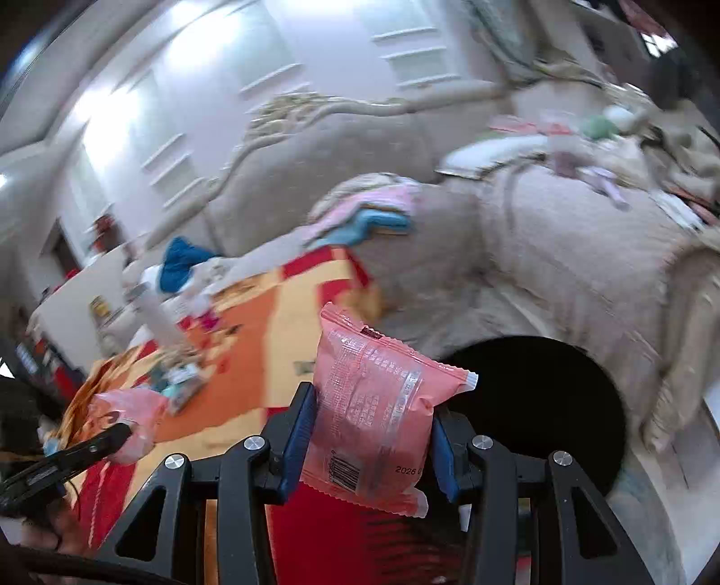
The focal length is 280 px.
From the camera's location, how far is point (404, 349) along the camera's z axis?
10.9 cm

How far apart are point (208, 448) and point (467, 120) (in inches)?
78.04

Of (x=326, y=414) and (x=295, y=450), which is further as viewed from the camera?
(x=326, y=414)

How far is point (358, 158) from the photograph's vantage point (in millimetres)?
1403

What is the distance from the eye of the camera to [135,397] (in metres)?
0.172

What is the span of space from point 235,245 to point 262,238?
217 mm

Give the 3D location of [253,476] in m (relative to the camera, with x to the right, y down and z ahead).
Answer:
(-0.030, 0.044, 0.064)

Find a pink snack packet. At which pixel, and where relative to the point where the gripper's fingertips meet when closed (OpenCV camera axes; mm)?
[374, 405], offset (3, -4, -30)

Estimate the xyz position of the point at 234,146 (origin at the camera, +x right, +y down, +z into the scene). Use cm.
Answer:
(-89.6, -120.8, 152.2)

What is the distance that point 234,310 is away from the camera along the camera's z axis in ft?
1.773

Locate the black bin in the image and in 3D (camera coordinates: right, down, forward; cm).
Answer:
[540, 396], at (18.1, 7.9, 23.1)

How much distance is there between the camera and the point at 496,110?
128.8 cm

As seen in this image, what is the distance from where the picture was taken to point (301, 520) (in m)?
0.154

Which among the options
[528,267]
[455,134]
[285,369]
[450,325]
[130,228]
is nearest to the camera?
[285,369]

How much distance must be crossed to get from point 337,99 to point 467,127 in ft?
2.778

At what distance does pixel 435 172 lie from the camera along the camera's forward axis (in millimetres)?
1514

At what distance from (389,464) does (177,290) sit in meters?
1.992

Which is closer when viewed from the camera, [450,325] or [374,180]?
[450,325]

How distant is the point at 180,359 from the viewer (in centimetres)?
37.7
